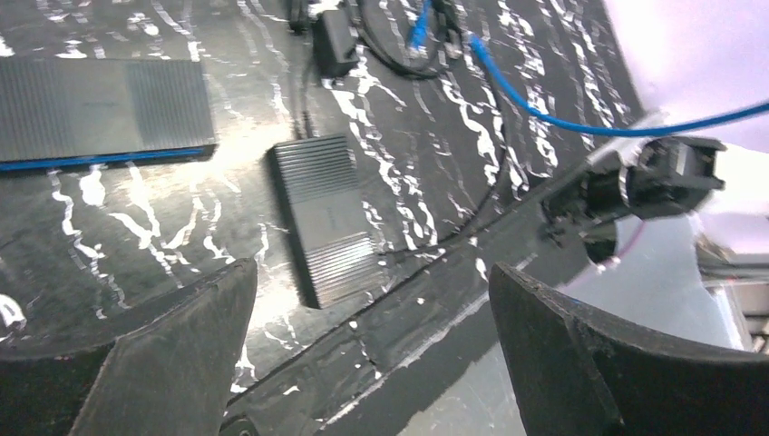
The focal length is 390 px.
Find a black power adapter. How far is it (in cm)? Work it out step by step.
Location: (335, 54)
Edges: (313, 47), (355, 39)
Size in pixels = √((355 − 313)² + (47 − 39)²) = 43 px
Real size ≈ 4.0 cm
Distance = focal length × real size ÷ size in pixels = 390 × 4.0 ÷ 43 = 36.3 cm
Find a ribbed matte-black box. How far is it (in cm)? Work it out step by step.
Location: (311, 163)
Edges: (304, 140), (346, 298)
Size in pixels = √((346 − 304)² + (298 − 140)²) = 163 px
Real size ≈ 13.6 cm
Distance = focal length × real size ÷ size in pixels = 390 × 13.6 ÷ 163 = 32.5 cm
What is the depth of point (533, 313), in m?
0.108
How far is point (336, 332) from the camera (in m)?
0.355
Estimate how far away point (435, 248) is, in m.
0.412
